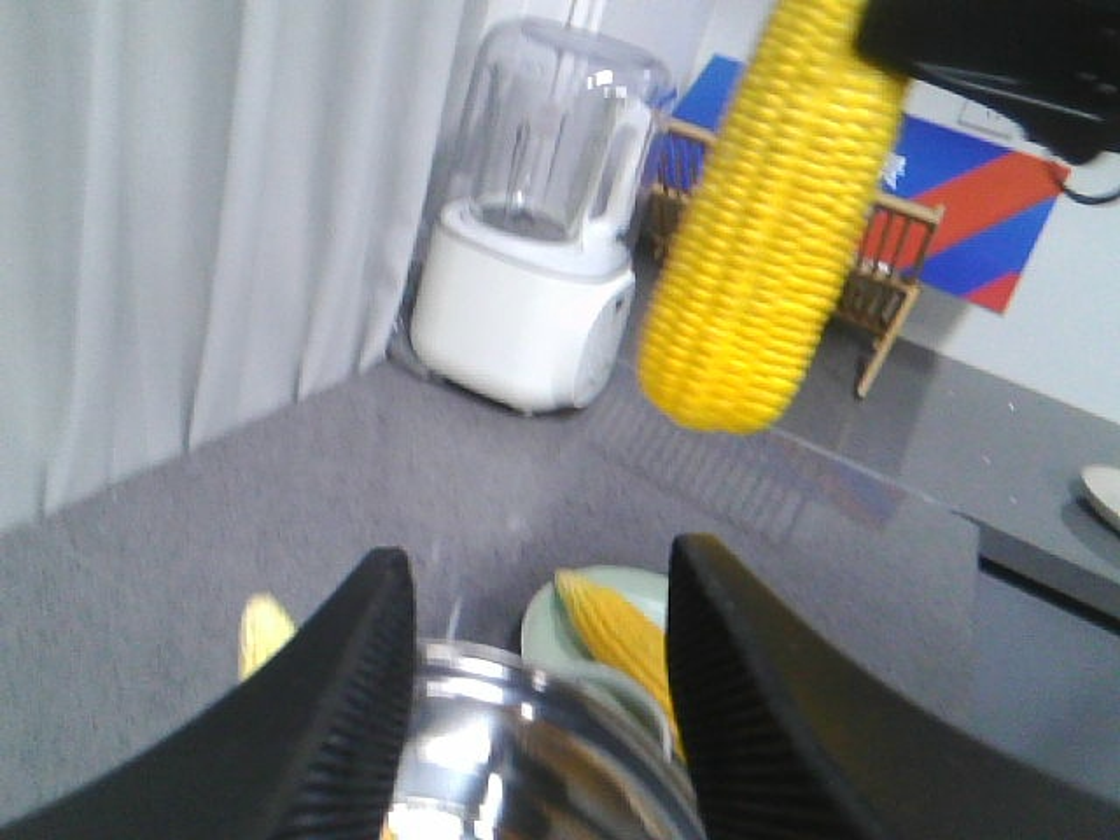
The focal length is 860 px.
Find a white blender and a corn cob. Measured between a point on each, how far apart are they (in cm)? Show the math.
White blender: at (527, 284), depth ≈ 84.6 cm
Corn cob: at (753, 280), depth ≈ 24.0 cm
Gap across the image ≈ 9.8 cm
Depth gap = 84.6 - 24.0 = 60.6 cm
Total distance = sqrt(gap across the image^2 + depth gap^2) = sqrt(9.8^2 + 60.6^2) = 61.4 cm
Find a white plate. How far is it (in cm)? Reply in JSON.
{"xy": [1103, 480], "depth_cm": 111.7}
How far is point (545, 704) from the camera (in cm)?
40.8
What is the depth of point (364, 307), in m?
0.881
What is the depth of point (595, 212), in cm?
92.8
